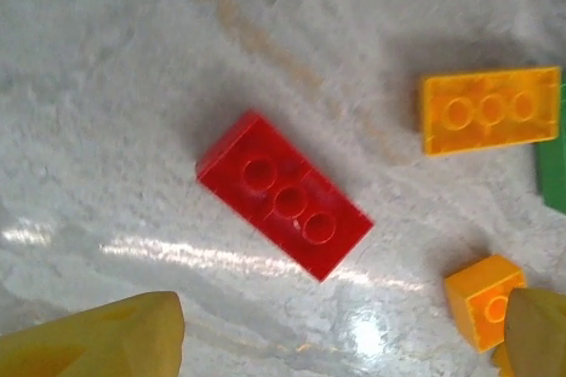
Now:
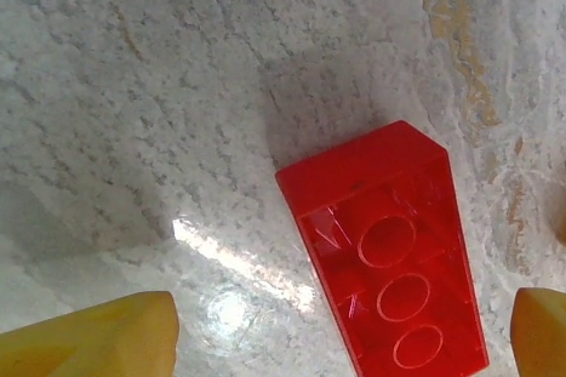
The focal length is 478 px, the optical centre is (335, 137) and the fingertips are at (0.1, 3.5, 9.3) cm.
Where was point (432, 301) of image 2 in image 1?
[310, 197]
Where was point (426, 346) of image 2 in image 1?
[326, 226]
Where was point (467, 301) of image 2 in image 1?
[332, 190]
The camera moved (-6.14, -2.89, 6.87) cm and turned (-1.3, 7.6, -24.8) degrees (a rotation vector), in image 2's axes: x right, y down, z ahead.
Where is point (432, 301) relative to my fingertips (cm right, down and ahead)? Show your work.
Same point in image 1: (310, 197)
Lens distortion: small
With the camera's turn undone = (310, 197) rotated by (1.3, -7.6, 24.8) degrees = (227, 157)
Parallax in x = 227 - 432 = -205 px
Pixels from centre = 227 - 335 = -108 px
Depth = (focal length · move right - pixels from centre · move ahead) / parallax = (478 · (-6.14) - (-108) · 6.87) / (-205) = (-2934.92 - (-741.96)) / (-205) = -2192.96 / (-205) = 10.7 cm
Right of the camera = (x - centre x) · depth / focal length = (432 - 335) · 10.7 / 478 = 2.2 cm
Down from the camera = (y - centre y) · depth / focal length = (301 - 137) · 10.7 / 478 = 3.7 cm
From the fingertips = (right, down, depth) - fingertips = (2.2, 3.7, 10.7) - (0.1, 3.5, 9.3) = (2.1, 0.2, 1.4) cm
Would closing now pinch that exact spot? maybe
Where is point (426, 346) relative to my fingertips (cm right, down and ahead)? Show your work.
Same point in image 1: (326, 226)
Lens distortion: small
With the camera's turn undone = (326, 226) rotated by (1.3, -7.6, 24.8) degrees = (229, 191)
Parallax in x = 229 - 426 = -197 px
Pixels from centre = 229 - 335 = -106 px
Depth = (focal length · move right - pixels from centre · move ahead) / parallax = (478 · (-6.14) - (-106) · 6.87) / (-197) = (-2934.92 - (-728.22)) / (-197) = -2206.7 / (-197) = 11.2 cm
Right of the camera = (x - centre x) · depth / focal length = (426 - 335) · 11.2 / 478 = 2.1 cm
Down from the camera = (y - centre y) · depth / focal length = (346 - 137) · 11.2 / 478 = 4.9 cm
From the fingertips = (right, down, depth) - fingertips = (2.1, 4.9, 11.2) - (0.1, 3.5, 9.3) = (2.0, 1.4, 1.9) cm
Would closing now pinch that exact spot? no
